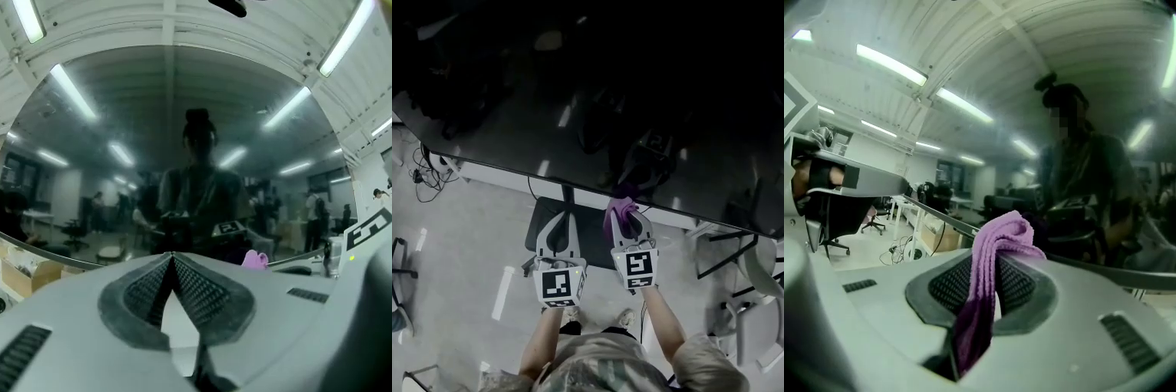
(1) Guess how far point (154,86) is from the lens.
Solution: By my estimate, point (154,86) is 1.34 metres from the camera.
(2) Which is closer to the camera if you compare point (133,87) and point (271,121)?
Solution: Of point (133,87) and point (271,121), nearest the camera position is point (133,87).
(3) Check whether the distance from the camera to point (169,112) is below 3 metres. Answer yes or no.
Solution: Yes.
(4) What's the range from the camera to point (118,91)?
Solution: In this image, the depth of point (118,91) is roughly 1.27 metres.
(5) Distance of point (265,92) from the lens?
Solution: Point (265,92) sits 1.29 metres from the camera.
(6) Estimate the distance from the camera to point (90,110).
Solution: Along the camera's viewing axis, point (90,110) is 1.17 metres out.
